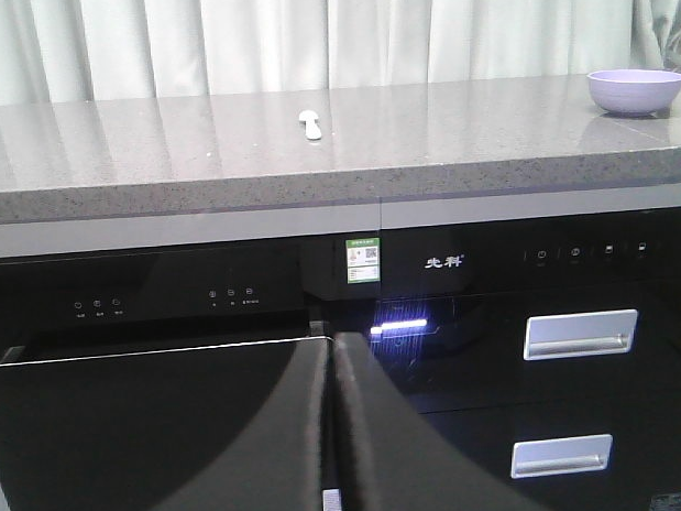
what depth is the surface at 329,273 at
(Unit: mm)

739

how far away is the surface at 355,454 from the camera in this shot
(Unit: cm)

8.2

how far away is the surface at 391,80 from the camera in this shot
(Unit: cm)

124.3

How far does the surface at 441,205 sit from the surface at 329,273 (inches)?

6.8

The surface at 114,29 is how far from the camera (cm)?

114.8

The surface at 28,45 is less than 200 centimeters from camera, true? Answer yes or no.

Yes.

